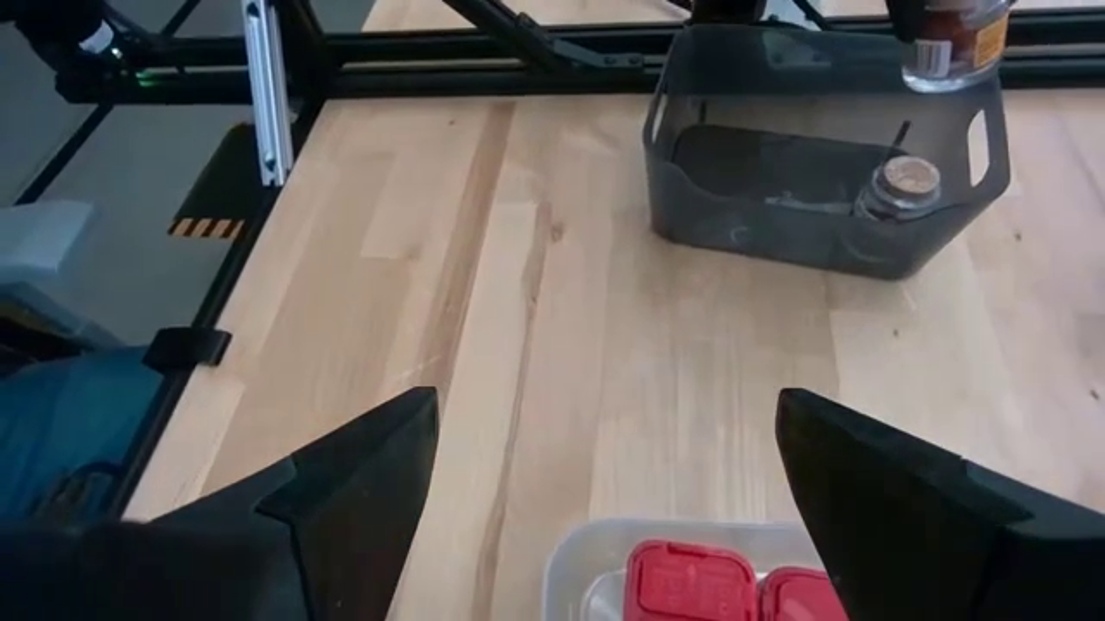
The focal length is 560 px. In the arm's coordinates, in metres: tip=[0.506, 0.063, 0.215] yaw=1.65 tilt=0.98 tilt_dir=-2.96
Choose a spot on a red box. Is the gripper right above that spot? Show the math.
Red box: pixel (688, 580)
Spot straight below the gripper: (631, 551)
Gap right in the image ≈ 0.020 m
Gap up in the image ≈ -0.011 m
Image right, in the arm's axes = (cos(yaw), sin(yaw)) = (cos(1.65), sin(1.65)) = (-0.079, 0.997)
Image up, in the arm's axes = (-sin(yaw), cos(yaw)) = (-0.997, -0.079)
Move = gap right * image right + gap up * image up = 0.020 * (-0.079, 0.997) + (-0.011) * (-0.997, -0.079) = (0.009, 0.021) m
Goal = tip + move = (0.506, 0.063) + (0.009, 0.021) = (0.515, 0.084) m
Length of the move = sqrt(0.009^2 + 0.021^2) = 0.023 m
Lined up (within 0.02 m)? 0.023 >= 0.02, so no
